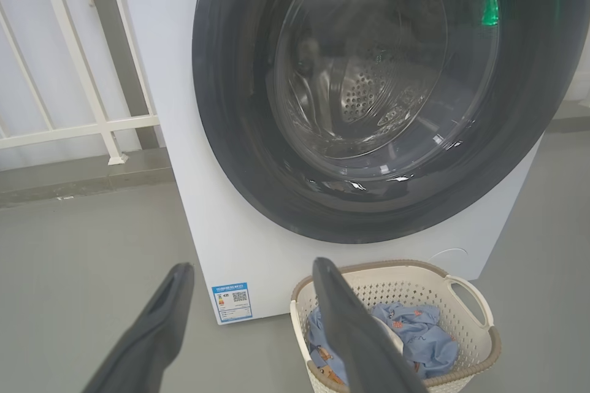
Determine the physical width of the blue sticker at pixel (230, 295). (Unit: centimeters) Around 6.1 cm, I'd say.
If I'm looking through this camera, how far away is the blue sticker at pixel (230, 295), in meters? I'd estimate 0.553 m.
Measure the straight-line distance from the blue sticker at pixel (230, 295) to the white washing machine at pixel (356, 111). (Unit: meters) roughly 0.375 m
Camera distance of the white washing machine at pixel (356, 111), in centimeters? Looks like 45.0 cm.
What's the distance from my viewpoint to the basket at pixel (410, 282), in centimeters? Around 55.5 cm.
